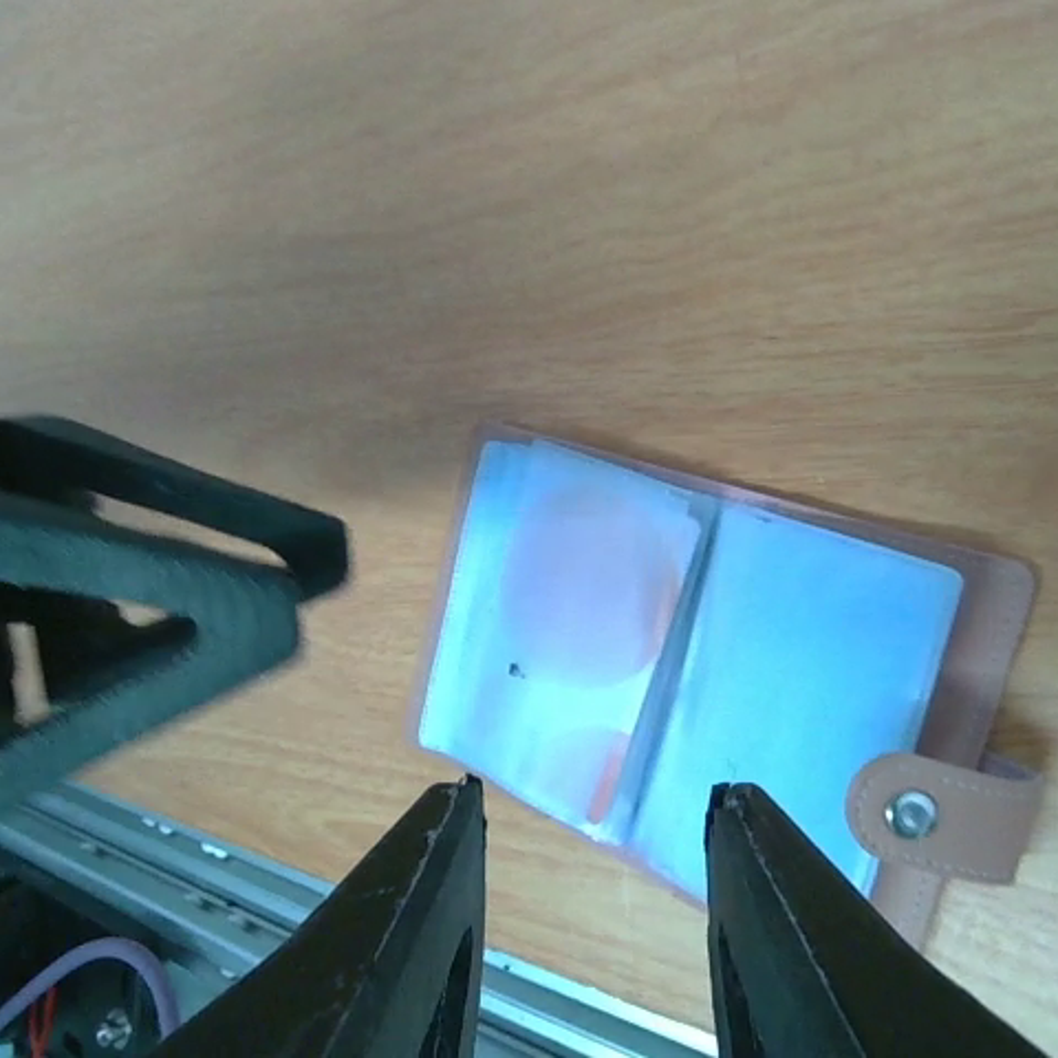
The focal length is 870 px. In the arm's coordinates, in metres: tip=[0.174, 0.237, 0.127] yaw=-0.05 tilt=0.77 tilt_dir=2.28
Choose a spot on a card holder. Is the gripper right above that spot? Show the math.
Card holder: at (655, 633)
Spot straight below the gripper: (881, 710)
Offset right in the picture ≈ -0.057 m
Offset up in the picture ≈ 0.015 m
Picture right, in the arm's axes = (cos(yaw), sin(yaw)) = (cos(-0.05), sin(-0.05)) = (0.999, -0.050)
Picture up, in the arm's axes = (-sin(yaw), cos(yaw)) = (0.050, 0.999)
Move = offset right * picture right + offset up * picture up = -0.057 * (0.999, -0.050) + 0.015 * (0.050, 0.999) = (-0.056, 0.018) m
Target = tip + move = (0.174, 0.237) + (-0.056, 0.018) = (0.118, 0.255) m
Distance to move = sqrt((-0.056)^2 + 0.018^2) = 0.059 m
Lined up (within 0.02 m)? 0.059 >= 0.02, so no
